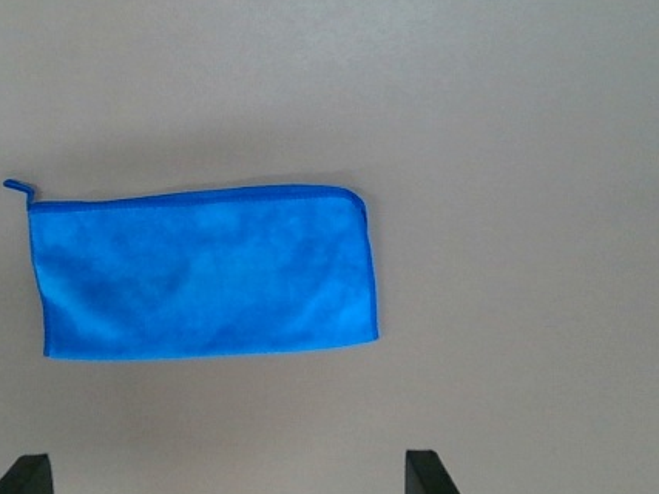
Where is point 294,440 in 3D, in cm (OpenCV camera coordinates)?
(-3.5, 18.8, 58.0)

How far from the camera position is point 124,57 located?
0.466 metres

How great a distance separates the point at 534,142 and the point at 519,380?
0.222 m

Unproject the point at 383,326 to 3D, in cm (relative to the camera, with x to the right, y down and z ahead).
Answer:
(4.8, 7.2, 55.3)

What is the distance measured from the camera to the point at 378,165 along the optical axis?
51.2 cm

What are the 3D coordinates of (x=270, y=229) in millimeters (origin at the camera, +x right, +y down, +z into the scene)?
(-52, -15, 517)

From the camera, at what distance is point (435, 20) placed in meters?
0.480

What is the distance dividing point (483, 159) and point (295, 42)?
0.606 ft

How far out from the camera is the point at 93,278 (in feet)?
1.695

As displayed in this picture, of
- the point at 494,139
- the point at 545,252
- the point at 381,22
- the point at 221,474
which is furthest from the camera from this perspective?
the point at 221,474

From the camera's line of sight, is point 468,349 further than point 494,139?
Yes

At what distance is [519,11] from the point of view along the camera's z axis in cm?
48.4

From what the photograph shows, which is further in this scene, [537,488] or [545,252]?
[537,488]

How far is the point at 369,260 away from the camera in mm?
532

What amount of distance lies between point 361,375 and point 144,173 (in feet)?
0.890

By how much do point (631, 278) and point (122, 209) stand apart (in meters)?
0.455

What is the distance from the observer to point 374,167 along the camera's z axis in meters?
0.511

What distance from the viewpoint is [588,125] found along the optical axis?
516mm

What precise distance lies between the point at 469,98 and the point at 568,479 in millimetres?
391

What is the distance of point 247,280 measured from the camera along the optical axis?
529 millimetres

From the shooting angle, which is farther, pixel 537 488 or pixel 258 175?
pixel 537 488

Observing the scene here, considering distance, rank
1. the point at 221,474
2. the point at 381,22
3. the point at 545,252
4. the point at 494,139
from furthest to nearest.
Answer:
the point at 221,474 → the point at 545,252 → the point at 494,139 → the point at 381,22

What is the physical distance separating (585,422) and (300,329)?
29.3cm
